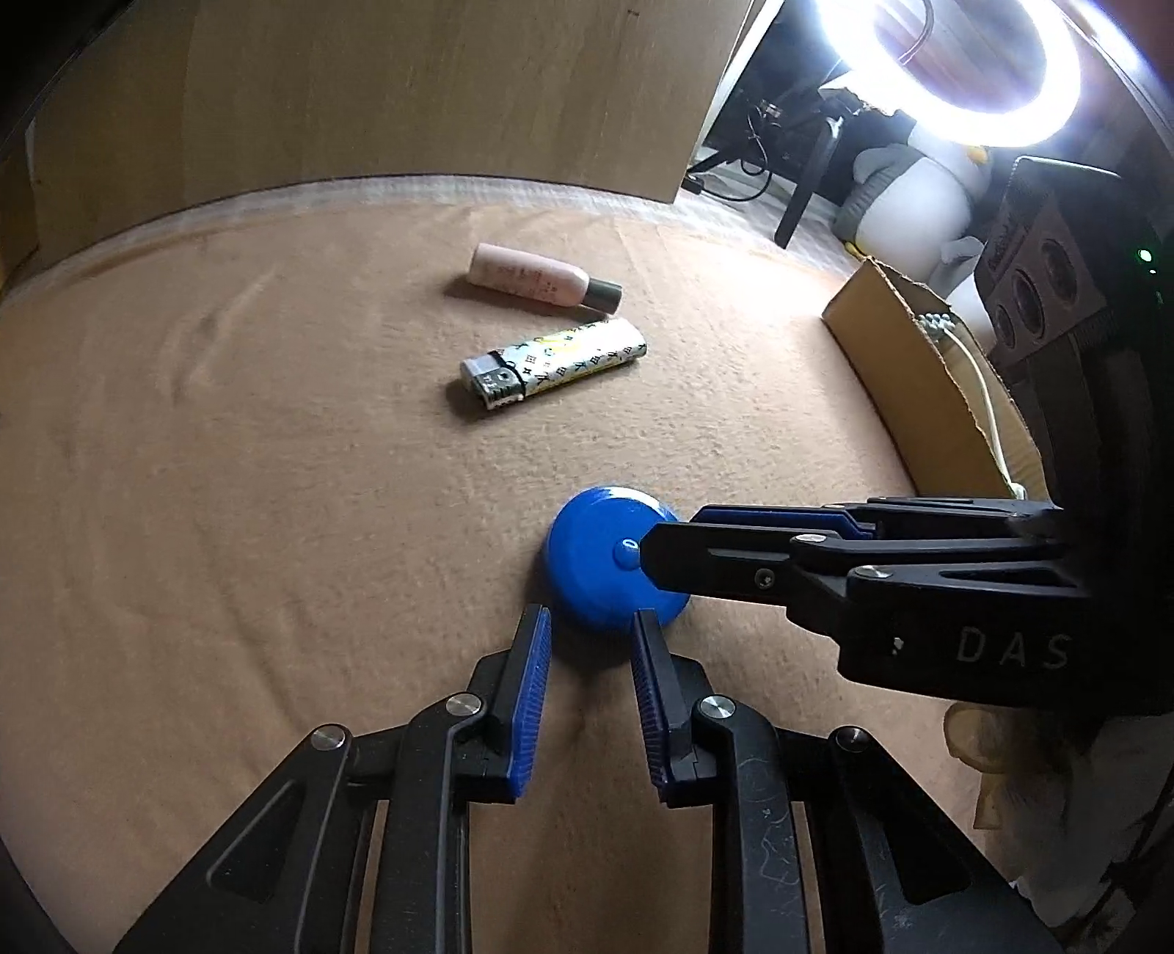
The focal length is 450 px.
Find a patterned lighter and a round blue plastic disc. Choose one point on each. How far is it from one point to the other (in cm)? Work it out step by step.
Patterned lighter: pixel (515, 372), depth ≈ 16.3 cm
Round blue plastic disc: pixel (601, 584), depth ≈ 13.5 cm
Gap in the image plane ≈ 8.0 cm
Depth gap = 16.3 - 13.5 = 2.8 cm
Distance = √(gap in the image plane² + depth gap²) = √(8.0² + 2.8²) = 8.5 cm
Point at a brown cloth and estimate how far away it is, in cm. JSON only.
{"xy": [263, 521], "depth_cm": 11.9}
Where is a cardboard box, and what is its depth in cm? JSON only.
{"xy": [927, 395], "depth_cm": 21.9}
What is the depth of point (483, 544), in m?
0.141
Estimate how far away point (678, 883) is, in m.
0.106
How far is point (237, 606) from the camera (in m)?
0.105
